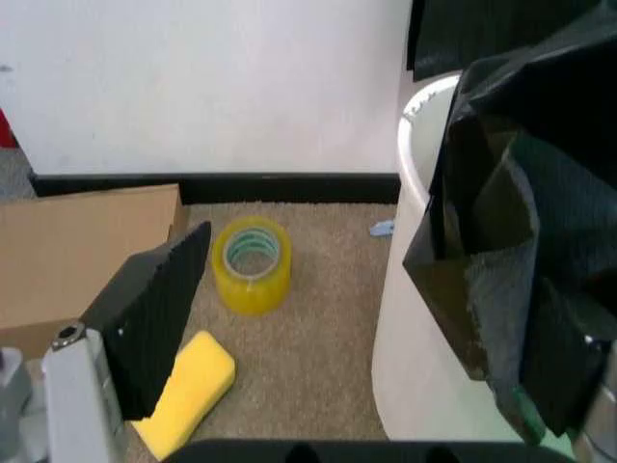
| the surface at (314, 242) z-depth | 55.5 centimeters. |
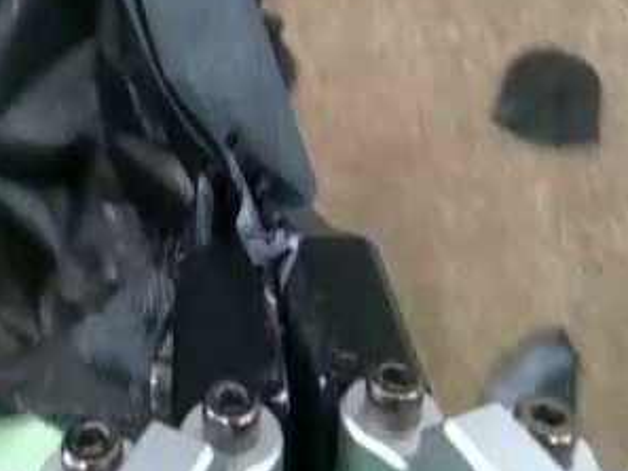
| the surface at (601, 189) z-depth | 45.1 centimeters. |
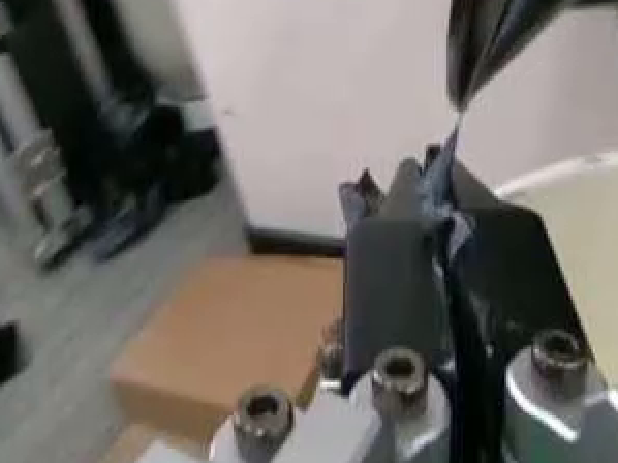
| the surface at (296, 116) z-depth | 82.2 centimeters. |
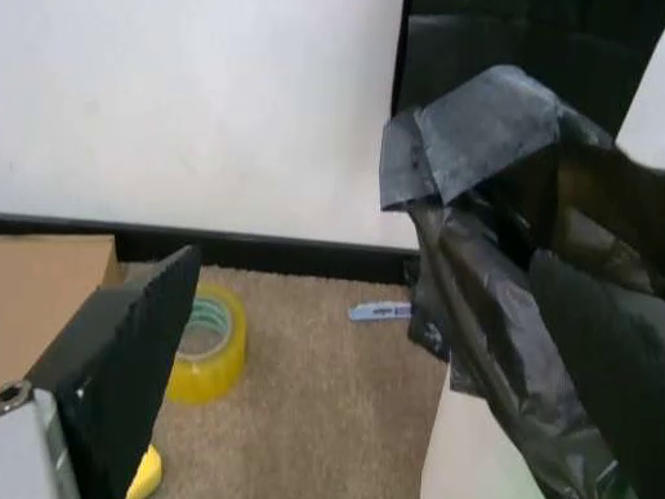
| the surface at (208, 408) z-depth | 50.6 centimeters. |
